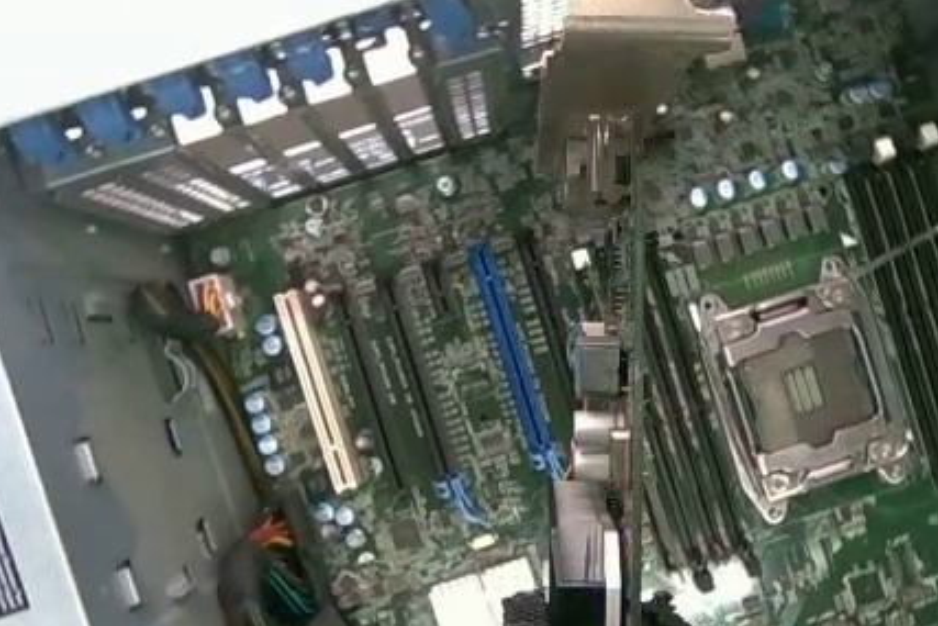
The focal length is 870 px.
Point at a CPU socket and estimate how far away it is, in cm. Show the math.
Pixel: (802, 392)
Edges: (774, 298), (832, 483)
Size in the image = sqrt((832 - 774)**2 + (483 - 298)**2) = 194 px
Real size ~ 8.3 cm
Depth = focal length * real size / size in the image = 870 * 8.3 / 194 = 37.2 cm
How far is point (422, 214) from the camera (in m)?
0.37
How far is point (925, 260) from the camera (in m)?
0.37
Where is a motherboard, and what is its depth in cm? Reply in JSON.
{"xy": [851, 541], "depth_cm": 37.6}
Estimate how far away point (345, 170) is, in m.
0.35
